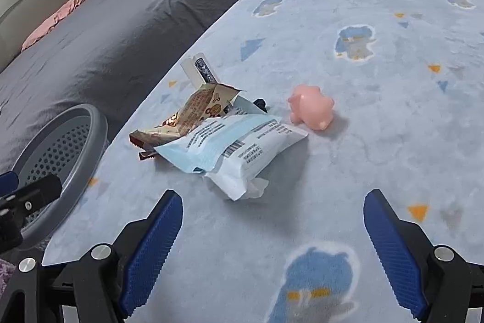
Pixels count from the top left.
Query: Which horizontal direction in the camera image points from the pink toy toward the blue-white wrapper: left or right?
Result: left
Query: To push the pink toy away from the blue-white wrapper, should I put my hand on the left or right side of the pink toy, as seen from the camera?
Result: left
